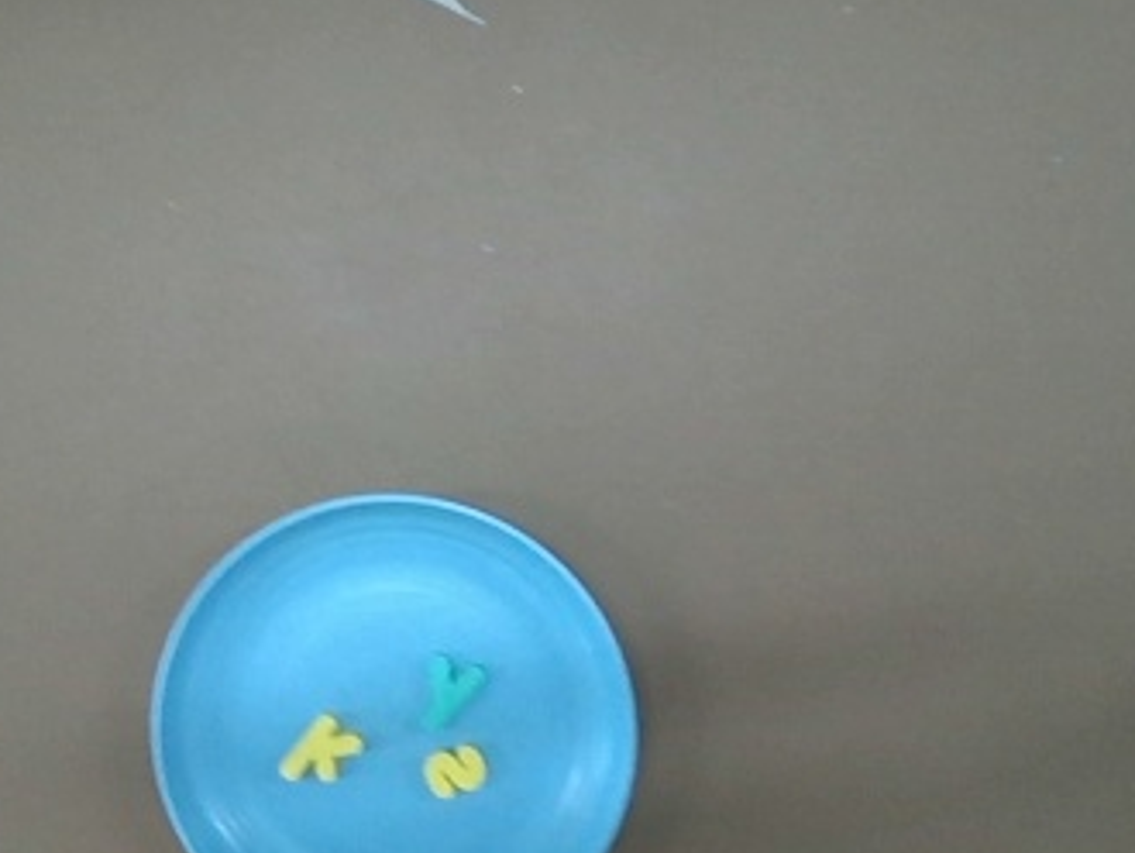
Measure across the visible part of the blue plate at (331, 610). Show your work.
True size ≈ 19.7 cm
Opposite edges: (153, 732), (634, 732)
Apparent size = 634 - 153 = 481 px
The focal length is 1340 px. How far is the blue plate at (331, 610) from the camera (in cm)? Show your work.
Depth = focal length * true size / apparent size = 1340 * 19.7 / 481 = 54.9 cm
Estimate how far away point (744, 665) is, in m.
0.558
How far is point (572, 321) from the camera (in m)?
0.552
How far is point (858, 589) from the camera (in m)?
0.554
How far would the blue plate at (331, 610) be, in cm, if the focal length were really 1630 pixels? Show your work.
Depth = focal length * true size / apparent size = 1630 * 19.7 / 481 = 66.8 cm
